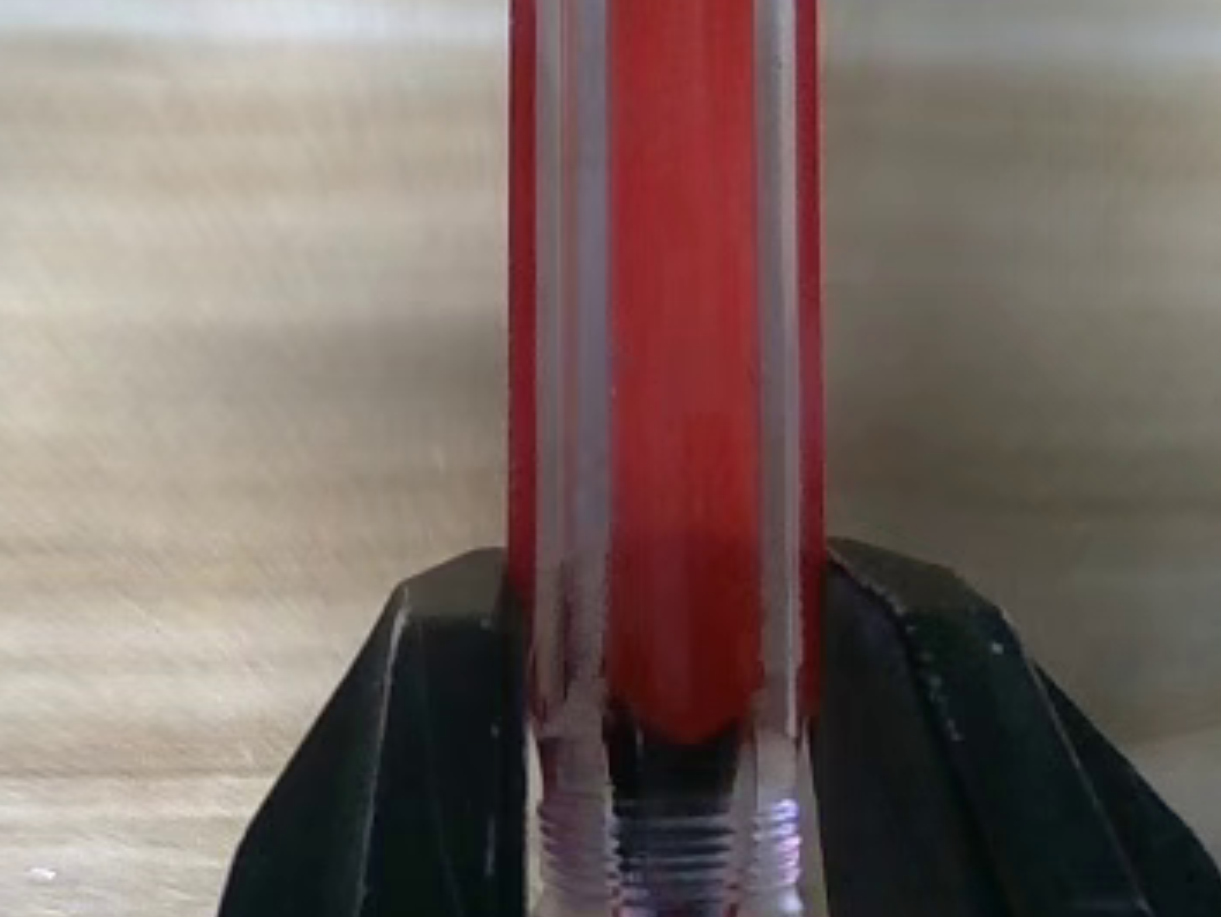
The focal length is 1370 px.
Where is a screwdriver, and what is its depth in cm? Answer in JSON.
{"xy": [669, 538], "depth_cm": 9.1}
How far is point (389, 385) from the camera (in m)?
0.146
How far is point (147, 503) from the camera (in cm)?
14.4
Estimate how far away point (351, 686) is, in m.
0.086
